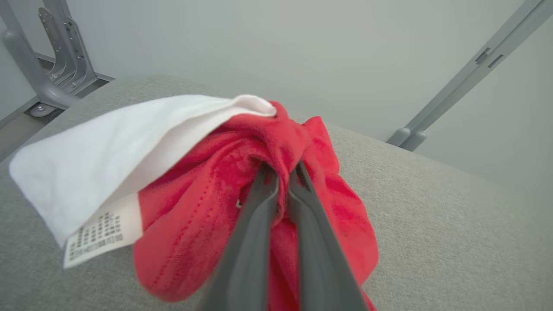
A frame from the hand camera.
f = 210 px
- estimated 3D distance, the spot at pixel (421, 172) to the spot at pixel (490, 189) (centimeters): 11.1
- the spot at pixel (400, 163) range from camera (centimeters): 24.0
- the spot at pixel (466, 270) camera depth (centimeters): 17.4
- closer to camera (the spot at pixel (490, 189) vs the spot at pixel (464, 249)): spot at pixel (464, 249)
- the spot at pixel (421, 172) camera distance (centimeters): 24.1
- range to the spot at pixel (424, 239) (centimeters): 18.2
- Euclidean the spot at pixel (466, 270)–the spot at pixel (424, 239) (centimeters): 4.4
